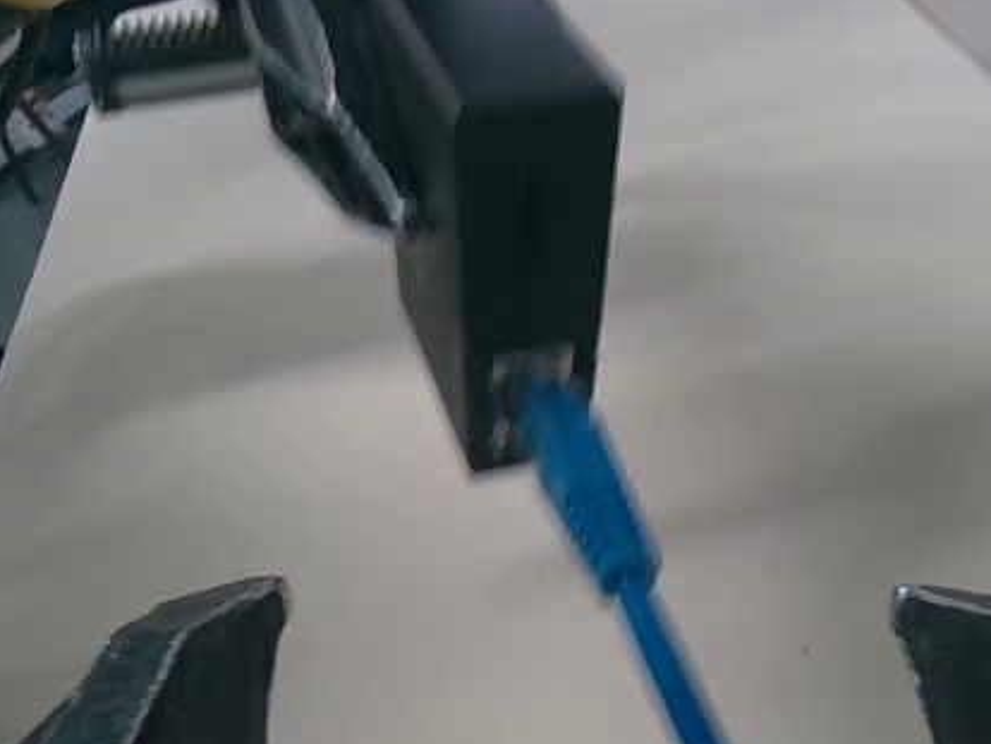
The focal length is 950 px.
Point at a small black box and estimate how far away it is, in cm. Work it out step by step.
Location: (508, 111)
Edge pixels: (421, 208), (614, 185)
Apparent size = sqrt((614 - 421)^2 + (208 - 185)^2) = 194 px
Physical size ≈ 2.5 cm
Depth = focal length * physical size / apparent size = 950 * 2.5 / 194 = 12.2 cm
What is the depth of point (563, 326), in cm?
13.4
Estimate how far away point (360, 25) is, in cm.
13.1
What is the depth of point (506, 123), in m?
0.11
